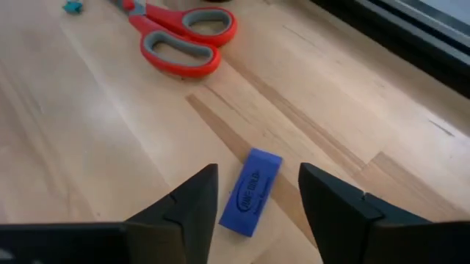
> Let's figure out how wide the small blue eraser is. In metres, please.
0.020m
> Distance of the small blue eraser from the lens?
a. 0.138m b. 0.355m c. 0.221m d. 0.086m
a
> what length is the small blue eraser
a. 0.028m b. 0.016m c. 0.049m d. 0.087m
c
